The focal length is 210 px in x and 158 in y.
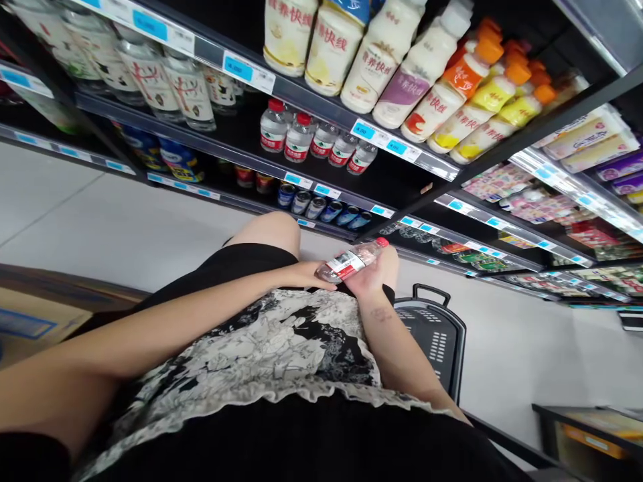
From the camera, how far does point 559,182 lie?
14.16 inches

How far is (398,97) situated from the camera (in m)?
0.346

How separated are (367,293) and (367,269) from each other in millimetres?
70

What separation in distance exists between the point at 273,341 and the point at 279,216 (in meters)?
0.384

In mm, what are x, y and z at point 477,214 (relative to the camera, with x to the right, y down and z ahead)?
(483, -110, 569)

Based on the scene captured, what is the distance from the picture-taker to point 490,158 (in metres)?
0.377

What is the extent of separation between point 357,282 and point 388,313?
10.8cm

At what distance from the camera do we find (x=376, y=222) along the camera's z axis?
86.8 centimetres

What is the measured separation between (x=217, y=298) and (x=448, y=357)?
2.696ft

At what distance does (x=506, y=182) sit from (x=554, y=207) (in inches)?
8.65

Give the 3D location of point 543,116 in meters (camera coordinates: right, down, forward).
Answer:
(0.377, -0.286, 0.281)

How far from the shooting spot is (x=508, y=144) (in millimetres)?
340

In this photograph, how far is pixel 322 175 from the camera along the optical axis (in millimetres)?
1131

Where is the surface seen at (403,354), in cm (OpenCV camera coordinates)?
(13.6, 24.8, 33.2)

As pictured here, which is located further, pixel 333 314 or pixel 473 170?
pixel 473 170

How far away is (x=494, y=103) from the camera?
0.295m

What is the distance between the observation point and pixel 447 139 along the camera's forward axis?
39.0 centimetres

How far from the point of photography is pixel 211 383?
0.791 ft

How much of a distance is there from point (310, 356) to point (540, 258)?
1.284 metres
